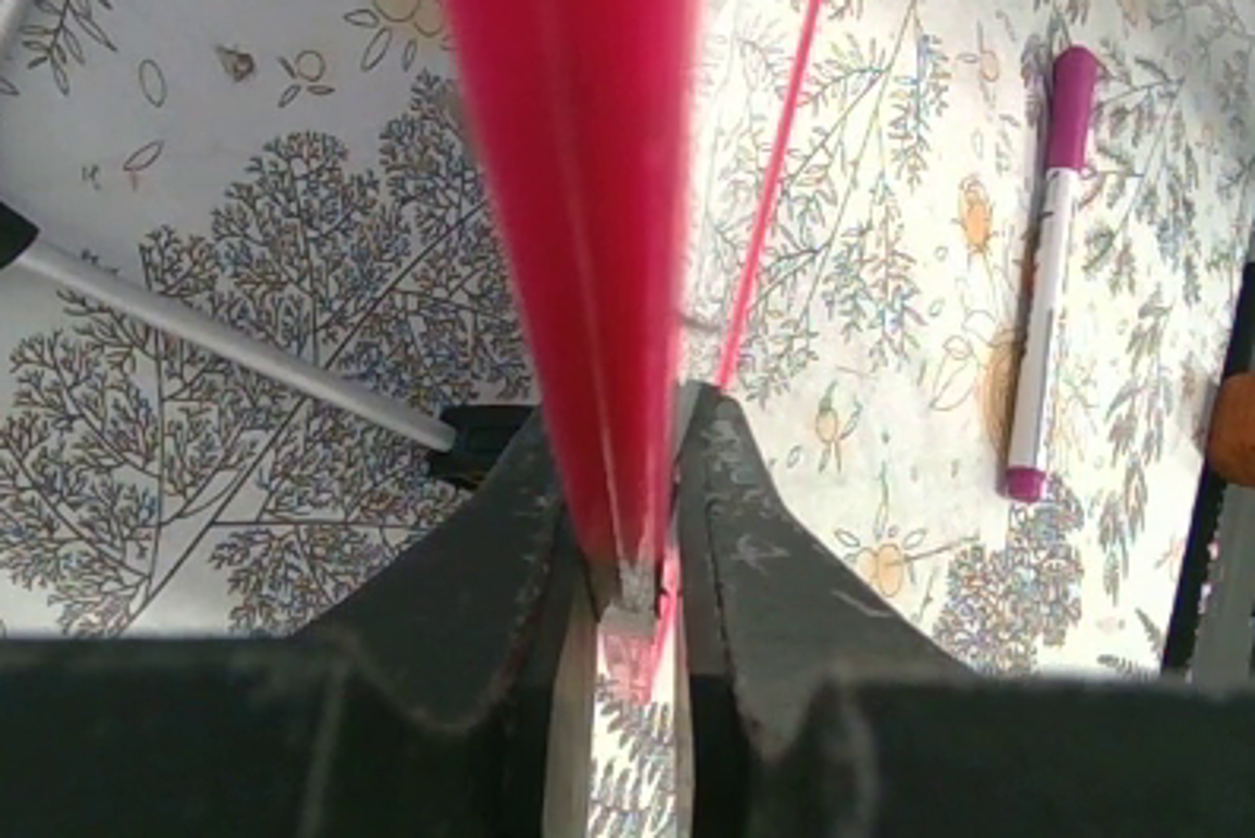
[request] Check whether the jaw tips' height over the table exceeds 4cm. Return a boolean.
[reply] True
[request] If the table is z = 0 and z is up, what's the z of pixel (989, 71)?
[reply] 0.0cm
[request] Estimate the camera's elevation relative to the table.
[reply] 20.6cm
